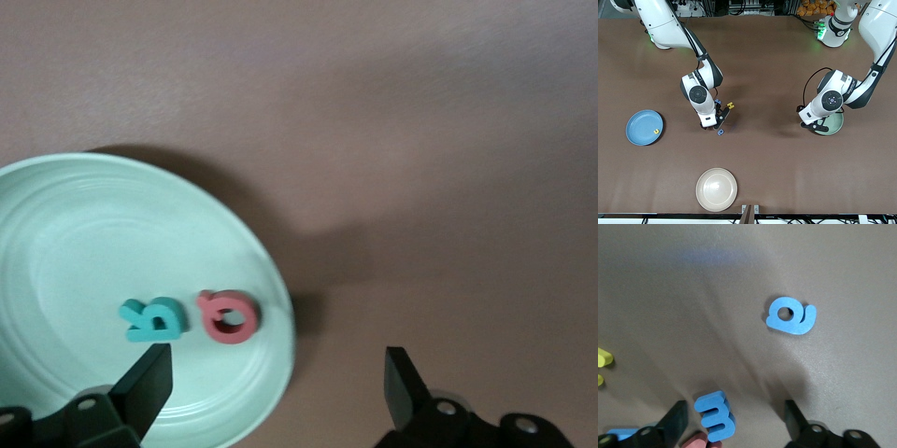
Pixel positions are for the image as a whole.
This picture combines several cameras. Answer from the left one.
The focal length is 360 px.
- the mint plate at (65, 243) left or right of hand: left
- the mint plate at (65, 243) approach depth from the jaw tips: 5 centimeters
